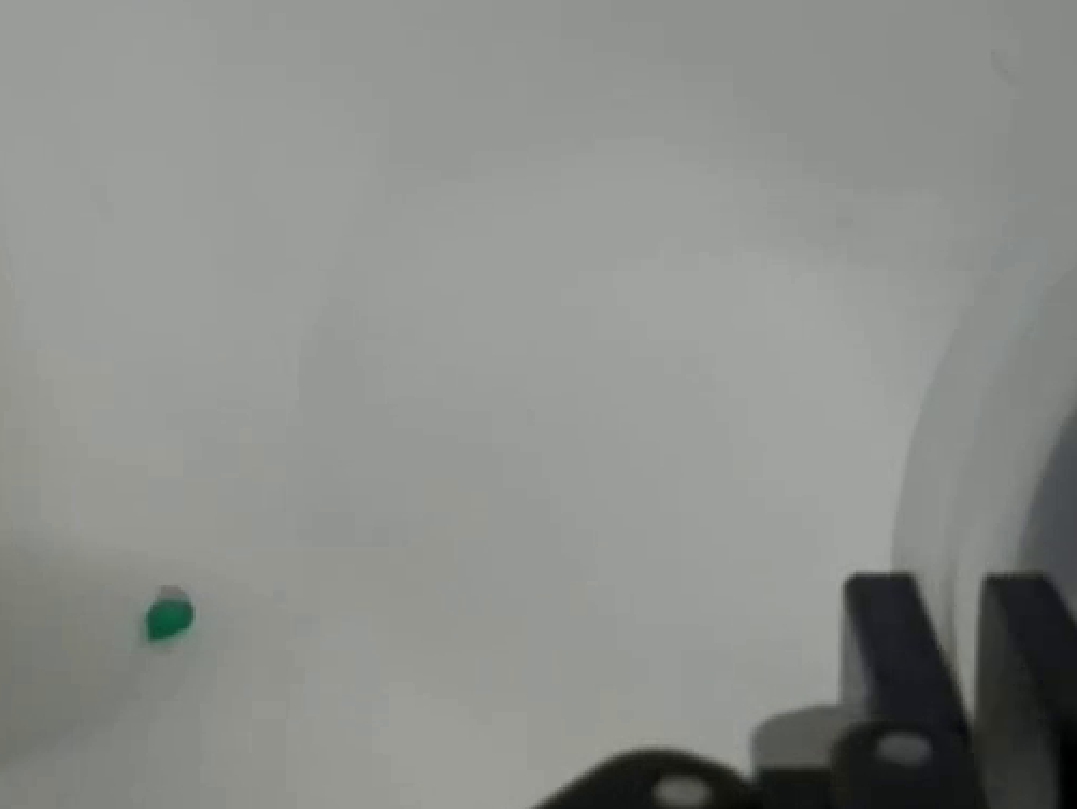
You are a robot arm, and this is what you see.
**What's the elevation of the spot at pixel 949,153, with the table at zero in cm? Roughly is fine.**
0 centimetres.

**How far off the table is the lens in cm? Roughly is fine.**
26 centimetres.

